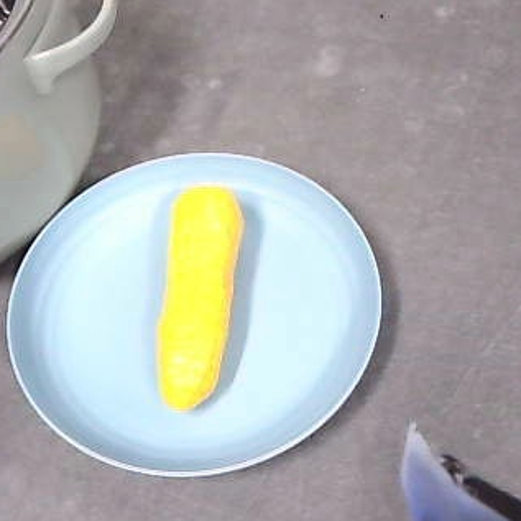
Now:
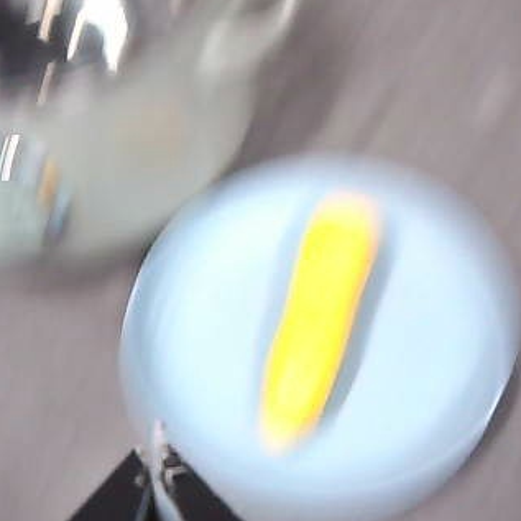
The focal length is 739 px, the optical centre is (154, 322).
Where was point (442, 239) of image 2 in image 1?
[300, 206]
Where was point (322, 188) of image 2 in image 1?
[181, 177]
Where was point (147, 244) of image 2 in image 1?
[20, 254]
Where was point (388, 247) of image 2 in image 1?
[252, 223]
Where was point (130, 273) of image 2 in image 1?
[8, 290]
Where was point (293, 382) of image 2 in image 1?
[183, 363]
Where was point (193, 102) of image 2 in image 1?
[37, 108]
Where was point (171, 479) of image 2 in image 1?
on the gripper
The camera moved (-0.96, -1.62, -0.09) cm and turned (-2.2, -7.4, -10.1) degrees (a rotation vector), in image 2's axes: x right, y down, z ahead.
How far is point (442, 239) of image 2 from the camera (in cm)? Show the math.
In image 1: (300, 206)
Lens distortion: small
With the camera's turn undone = (300, 206) rotated by (2.2, 7.4, 10.1) degrees = (425, 209)
Parallax in y = 209 - 239 = -30 px
Pixels from centre = 209 - 322 = -113 px
Depth = (focal length · move down - pixels from centre · move ahead) / parallax = (739 · (-1.62) - (-113) · (-0.09)) / (-30) = (-1197.18 - 10.17) / (-30) = -1207.35 / (-30) = 40.2 cm
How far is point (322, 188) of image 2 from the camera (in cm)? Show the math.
In image 1: (181, 177)
Lens distortion: small
With the camera's turn undone = (181, 177) rotated by (2.2, 7.4, 10.1) degrees = (306, 161)
Parallax in y = 161 - 188 = -27 px
Pixels from centre = 161 - 322 = -161 px
Depth = (focal length · move down - pixels from centre · move ahead) / parallax = (739 · (-1.62) - (-161) · (-0.09)) / (-27) = (-1197.18 - 14.49) / (-27) = -1211.67 / (-27) = 44.9 cm
